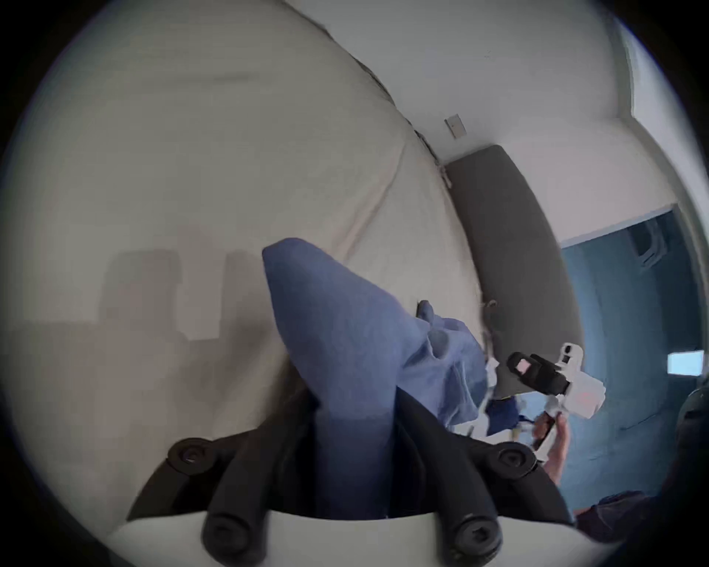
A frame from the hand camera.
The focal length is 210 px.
Give an estimate of the distance between the surface at (252,250) and the surface at (511,384). Give it in cm.
Answer:
108.7
Work out which of the surface at (192,153) and the surface at (473,268) is closer to the camera.
Answer:
surface at (192,153)
Could you estimate how much farther the surface at (488,148) is from the camera than the surface at (249,386)? Give it in cm.
Answer:
94.6
which is deeper the surface at (511,384) or the surface at (268,224)
Answer:
surface at (511,384)
